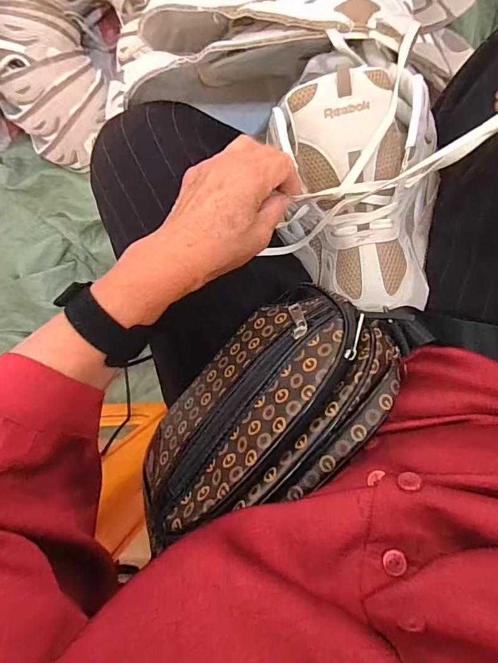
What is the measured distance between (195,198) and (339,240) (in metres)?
0.151

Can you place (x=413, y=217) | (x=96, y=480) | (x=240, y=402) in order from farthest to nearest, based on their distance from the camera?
(x=413, y=217), (x=96, y=480), (x=240, y=402)

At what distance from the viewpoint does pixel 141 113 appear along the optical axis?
0.362 meters

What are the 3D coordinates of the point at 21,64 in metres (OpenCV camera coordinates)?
(-0.364, -0.433, 0.707)

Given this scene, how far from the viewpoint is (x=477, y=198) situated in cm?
36.1

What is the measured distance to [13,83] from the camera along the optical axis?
0.714m

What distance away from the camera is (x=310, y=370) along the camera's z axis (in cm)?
28.2

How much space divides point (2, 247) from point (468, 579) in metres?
0.905

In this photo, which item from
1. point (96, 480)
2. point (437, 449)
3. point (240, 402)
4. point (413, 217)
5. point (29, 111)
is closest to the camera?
point (437, 449)

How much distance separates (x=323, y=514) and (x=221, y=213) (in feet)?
0.643

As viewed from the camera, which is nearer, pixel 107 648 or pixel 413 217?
pixel 107 648

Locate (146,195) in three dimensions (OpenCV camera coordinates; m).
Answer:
(-0.085, -0.115, 0.365)

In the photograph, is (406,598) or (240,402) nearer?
(406,598)

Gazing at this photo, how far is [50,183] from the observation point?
0.823 m

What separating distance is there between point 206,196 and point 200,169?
2.8 cm

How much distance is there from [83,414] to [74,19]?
77.6 cm

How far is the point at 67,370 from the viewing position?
28.0 cm

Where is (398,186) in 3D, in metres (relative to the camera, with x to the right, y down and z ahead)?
(0.133, -0.128, 0.365)

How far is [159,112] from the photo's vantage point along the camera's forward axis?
367mm

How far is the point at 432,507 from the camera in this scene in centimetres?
21.4

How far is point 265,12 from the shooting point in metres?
0.333

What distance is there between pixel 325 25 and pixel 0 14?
0.601 meters

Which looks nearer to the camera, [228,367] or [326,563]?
[326,563]
